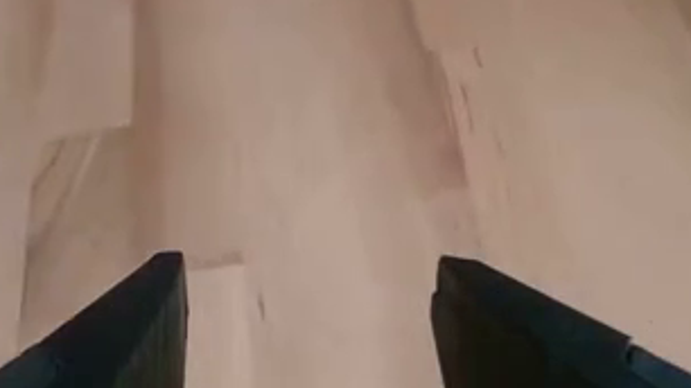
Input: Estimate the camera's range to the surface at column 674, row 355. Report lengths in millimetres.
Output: 264 mm
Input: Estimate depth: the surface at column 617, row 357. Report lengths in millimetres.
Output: 77 mm
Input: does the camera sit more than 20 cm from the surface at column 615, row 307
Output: Yes
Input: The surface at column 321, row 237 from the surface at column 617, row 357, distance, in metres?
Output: 0.219 m
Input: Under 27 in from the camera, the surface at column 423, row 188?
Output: Yes
